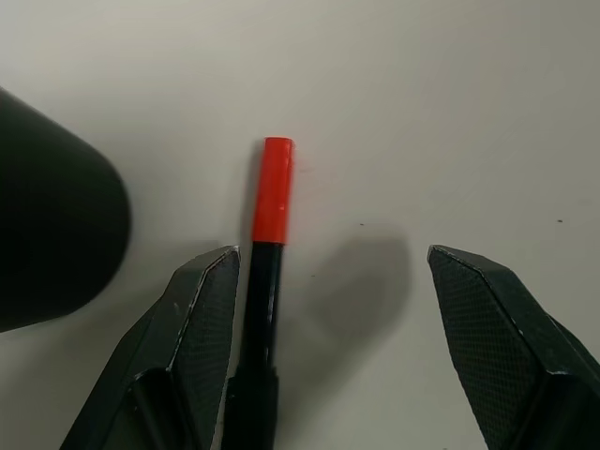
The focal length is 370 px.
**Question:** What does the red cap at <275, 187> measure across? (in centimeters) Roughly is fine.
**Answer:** The breadth of the red cap at <275, 187> is about 1 centimetre.

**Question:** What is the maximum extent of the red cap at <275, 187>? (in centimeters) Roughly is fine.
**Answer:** At its longest, the red cap at <275, 187> measures roughly 3 centimetres.

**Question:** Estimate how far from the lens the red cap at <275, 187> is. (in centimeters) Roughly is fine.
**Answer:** The red cap at <275, 187> is at a depth of 11 centimetres.

